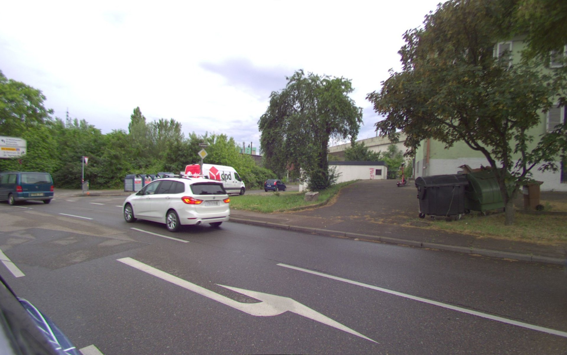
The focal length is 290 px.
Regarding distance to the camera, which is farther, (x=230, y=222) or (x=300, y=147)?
(x=300, y=147)

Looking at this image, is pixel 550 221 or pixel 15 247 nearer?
pixel 15 247

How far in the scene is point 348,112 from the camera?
15.4 metres

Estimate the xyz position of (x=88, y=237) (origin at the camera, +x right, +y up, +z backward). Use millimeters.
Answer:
(-5083, -1568, -7863)

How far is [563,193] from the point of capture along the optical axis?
12770 mm

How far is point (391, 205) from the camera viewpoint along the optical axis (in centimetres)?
1224

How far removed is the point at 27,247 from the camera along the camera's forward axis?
6629 mm

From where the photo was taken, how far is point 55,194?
16783mm

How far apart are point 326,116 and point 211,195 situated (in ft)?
30.4

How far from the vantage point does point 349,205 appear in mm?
12968

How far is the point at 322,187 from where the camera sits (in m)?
17.8

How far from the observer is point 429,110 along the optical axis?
7.27 m

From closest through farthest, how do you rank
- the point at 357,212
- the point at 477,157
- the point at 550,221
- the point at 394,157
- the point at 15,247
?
the point at 15,247 → the point at 550,221 → the point at 357,212 → the point at 477,157 → the point at 394,157

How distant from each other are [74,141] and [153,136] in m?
10.0

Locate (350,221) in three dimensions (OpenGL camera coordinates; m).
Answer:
(2.44, -1.49, -10.09)

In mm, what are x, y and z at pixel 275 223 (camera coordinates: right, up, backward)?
(-118, -1577, -10211)

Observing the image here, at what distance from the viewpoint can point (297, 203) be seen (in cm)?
1398

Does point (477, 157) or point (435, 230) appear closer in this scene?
point (435, 230)

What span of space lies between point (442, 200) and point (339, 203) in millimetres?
4978

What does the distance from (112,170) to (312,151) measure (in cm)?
2845

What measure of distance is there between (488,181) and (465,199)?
2.81 feet

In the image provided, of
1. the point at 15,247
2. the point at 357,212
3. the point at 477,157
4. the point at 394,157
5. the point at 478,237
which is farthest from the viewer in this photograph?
the point at 394,157

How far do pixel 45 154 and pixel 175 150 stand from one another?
13.2 m
